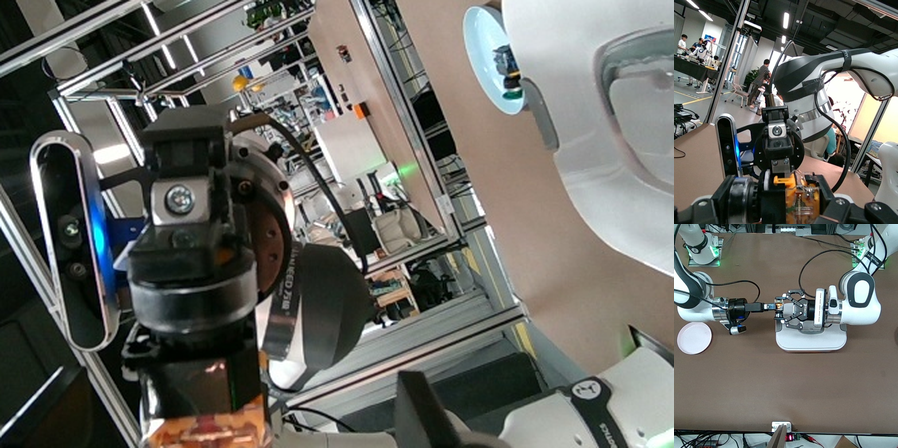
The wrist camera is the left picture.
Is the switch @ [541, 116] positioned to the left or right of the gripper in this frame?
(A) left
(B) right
B

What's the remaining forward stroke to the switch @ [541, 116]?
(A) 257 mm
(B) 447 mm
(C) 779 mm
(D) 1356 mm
A

